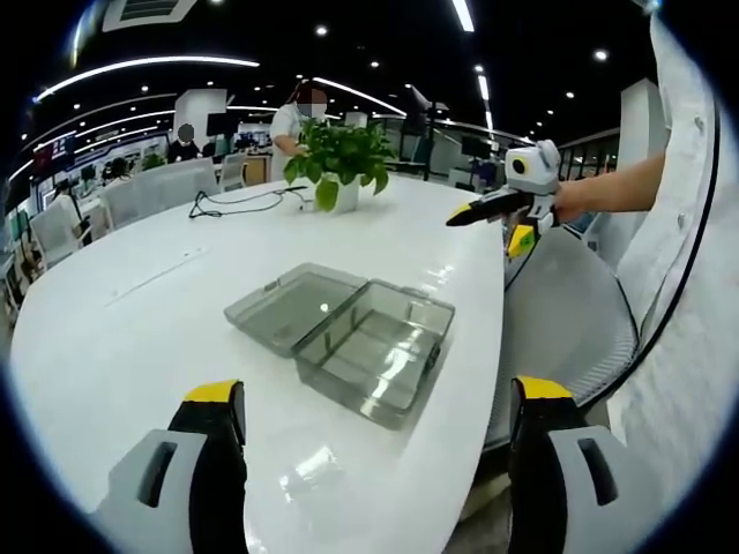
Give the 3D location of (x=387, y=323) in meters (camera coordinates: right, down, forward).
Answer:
(0.017, 0.063, 0.317)

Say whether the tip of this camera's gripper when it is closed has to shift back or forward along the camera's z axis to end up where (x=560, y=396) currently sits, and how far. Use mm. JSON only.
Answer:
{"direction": "back", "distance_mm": 45}

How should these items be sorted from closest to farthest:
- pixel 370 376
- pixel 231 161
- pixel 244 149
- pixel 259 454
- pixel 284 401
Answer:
pixel 259 454, pixel 284 401, pixel 370 376, pixel 231 161, pixel 244 149

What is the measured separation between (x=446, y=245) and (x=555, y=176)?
0.361m

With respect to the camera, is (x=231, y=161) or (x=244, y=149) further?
(x=244, y=149)

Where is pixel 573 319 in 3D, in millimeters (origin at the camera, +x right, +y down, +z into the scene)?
(251, 54, 229)

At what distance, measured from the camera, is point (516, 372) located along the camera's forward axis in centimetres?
24.9

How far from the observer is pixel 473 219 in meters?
0.352

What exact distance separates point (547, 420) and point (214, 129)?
4147mm

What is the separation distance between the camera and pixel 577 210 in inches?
11.00

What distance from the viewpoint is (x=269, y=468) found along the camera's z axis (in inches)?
5.43

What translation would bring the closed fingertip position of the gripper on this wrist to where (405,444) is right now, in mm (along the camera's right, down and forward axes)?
(24, 90, 60)

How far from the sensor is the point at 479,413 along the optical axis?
205mm

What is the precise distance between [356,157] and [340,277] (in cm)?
44.6

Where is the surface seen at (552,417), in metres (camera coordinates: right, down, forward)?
(0.066, 0.052, 0.061)

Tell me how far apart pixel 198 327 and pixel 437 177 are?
556.5 centimetres

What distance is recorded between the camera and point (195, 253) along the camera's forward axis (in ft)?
1.406

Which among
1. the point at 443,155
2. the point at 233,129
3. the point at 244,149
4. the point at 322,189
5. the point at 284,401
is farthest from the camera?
the point at 443,155

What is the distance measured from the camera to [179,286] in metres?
0.322

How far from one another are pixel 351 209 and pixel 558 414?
30.53 inches

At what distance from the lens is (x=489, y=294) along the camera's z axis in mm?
413

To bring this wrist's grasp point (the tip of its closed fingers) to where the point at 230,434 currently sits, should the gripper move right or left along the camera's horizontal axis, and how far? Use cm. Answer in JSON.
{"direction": "left", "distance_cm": 5.3}

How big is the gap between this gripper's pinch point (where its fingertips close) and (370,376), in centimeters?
13.4

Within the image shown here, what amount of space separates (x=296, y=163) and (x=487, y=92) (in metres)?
4.878

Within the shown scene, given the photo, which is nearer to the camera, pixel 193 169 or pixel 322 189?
pixel 322 189

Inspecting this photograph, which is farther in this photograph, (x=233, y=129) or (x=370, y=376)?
(x=233, y=129)

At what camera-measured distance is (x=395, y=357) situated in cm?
26.8
